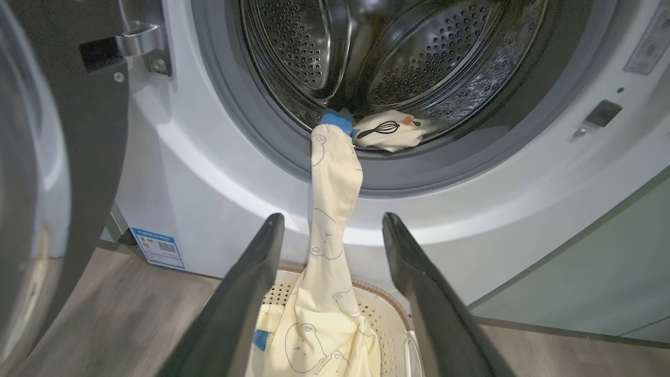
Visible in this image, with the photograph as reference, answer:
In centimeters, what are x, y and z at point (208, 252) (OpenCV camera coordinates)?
(-20.2, 11.2, 41.5)

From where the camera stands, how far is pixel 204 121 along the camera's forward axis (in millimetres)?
261

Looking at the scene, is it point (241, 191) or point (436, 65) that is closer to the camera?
point (241, 191)

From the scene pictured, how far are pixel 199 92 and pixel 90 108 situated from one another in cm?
8.9

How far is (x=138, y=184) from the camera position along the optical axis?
12.30 inches

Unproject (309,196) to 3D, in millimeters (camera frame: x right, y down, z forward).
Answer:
(-30, 16, 325)

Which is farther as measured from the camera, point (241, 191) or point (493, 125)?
point (241, 191)

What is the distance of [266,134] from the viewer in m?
0.27

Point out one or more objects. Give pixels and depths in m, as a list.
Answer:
- hanging garment (327, 230): 0.312 m

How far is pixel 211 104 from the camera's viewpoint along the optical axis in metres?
0.25

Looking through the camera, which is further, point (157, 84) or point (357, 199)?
point (357, 199)

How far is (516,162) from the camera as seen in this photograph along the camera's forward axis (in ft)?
0.86

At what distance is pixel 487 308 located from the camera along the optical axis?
46.5 cm

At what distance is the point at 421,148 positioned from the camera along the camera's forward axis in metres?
0.33

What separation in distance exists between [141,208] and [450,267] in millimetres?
448

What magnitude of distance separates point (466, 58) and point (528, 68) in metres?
0.29

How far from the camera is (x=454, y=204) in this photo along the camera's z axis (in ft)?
1.02

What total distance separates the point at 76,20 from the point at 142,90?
0.10 m
